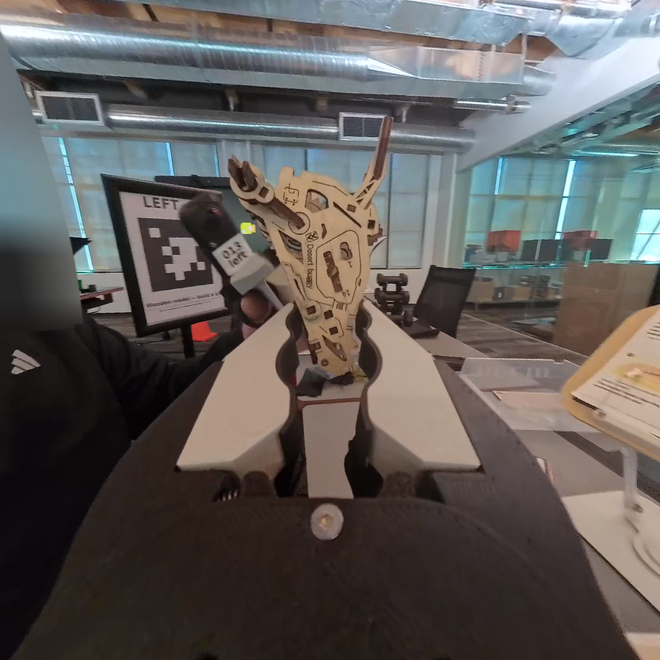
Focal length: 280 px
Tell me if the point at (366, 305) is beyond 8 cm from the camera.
Yep.
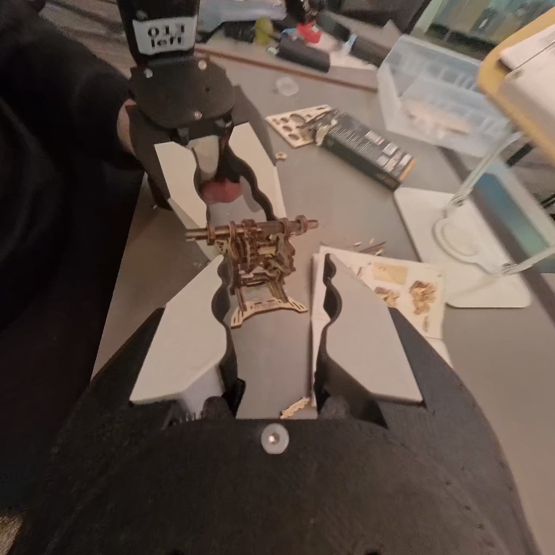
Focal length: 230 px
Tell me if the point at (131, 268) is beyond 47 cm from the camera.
Nope.
